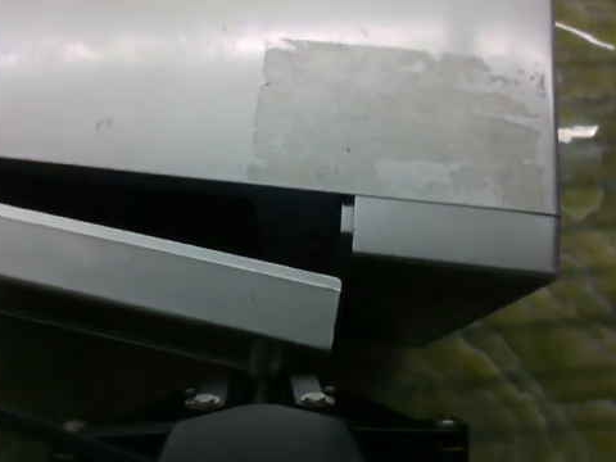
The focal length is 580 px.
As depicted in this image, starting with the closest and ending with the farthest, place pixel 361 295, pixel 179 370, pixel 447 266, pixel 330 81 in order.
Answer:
1. pixel 447 266
2. pixel 330 81
3. pixel 361 295
4. pixel 179 370

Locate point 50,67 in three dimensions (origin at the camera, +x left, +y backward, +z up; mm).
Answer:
(111, -245, 71)

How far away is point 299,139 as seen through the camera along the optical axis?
0.780ft

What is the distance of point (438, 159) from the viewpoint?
0.24 metres

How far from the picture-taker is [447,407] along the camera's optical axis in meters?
0.47

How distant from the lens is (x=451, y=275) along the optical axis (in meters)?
0.23

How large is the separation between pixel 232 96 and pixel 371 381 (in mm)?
300

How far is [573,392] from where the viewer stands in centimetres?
47.3

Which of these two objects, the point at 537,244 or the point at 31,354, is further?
the point at 31,354

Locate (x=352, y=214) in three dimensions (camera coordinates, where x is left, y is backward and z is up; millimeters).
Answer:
(-17, -230, 6)

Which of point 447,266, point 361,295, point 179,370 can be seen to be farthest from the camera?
point 179,370

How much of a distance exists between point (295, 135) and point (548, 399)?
34.7 centimetres

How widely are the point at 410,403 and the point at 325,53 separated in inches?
12.27

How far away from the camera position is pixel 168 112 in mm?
240

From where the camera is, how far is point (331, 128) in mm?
239

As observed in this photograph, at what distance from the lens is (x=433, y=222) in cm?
22.9

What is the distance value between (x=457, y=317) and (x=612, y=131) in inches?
13.10

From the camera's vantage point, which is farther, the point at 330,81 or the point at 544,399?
the point at 544,399

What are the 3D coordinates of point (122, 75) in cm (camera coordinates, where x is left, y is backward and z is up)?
(8.0, -24.4, 6.7)

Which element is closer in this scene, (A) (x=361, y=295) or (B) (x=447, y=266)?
(B) (x=447, y=266)

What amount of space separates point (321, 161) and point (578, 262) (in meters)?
0.35

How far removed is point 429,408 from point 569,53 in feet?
1.19

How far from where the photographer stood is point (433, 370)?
1.557 ft
